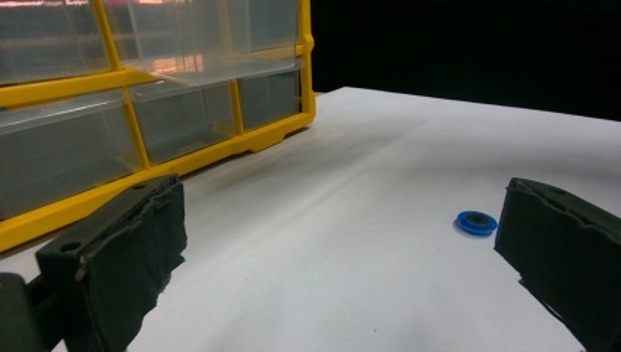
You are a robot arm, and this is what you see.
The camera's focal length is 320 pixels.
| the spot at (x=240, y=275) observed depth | 8.6 inches |
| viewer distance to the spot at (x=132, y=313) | 2.7 inches |
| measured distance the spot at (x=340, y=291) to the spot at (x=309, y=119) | 12.5 inches |
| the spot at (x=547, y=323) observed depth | 7.0 inches |
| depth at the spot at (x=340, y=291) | 8.0 inches |
